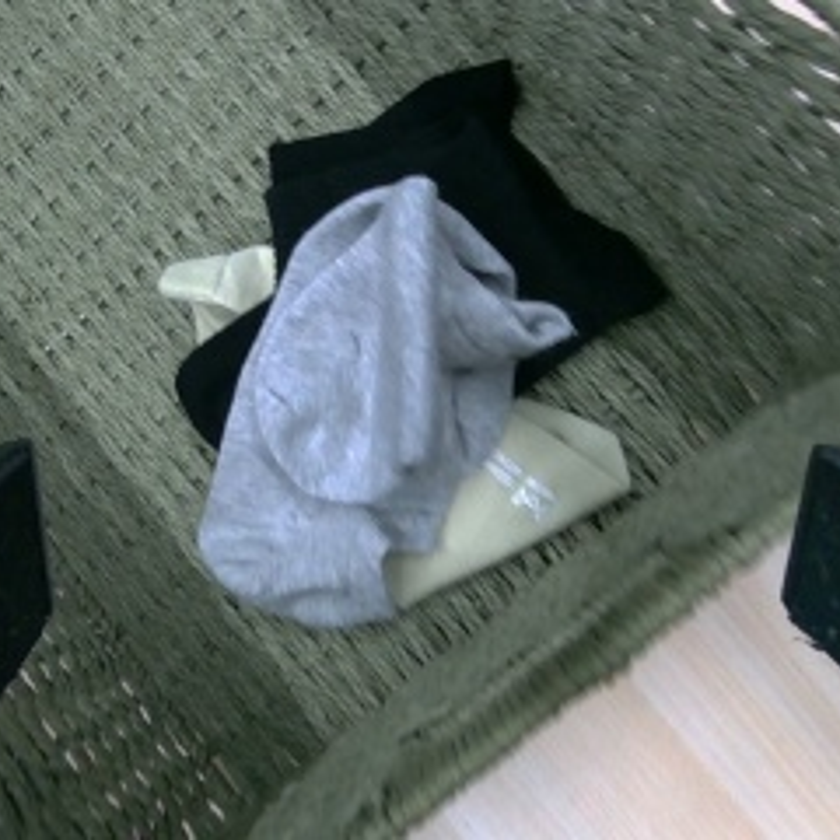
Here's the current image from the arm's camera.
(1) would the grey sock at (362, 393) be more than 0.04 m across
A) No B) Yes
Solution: B)
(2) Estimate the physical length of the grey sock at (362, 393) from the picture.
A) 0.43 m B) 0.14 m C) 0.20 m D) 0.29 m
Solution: B)
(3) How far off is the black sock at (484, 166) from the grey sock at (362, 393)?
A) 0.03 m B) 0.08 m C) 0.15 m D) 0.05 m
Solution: B)
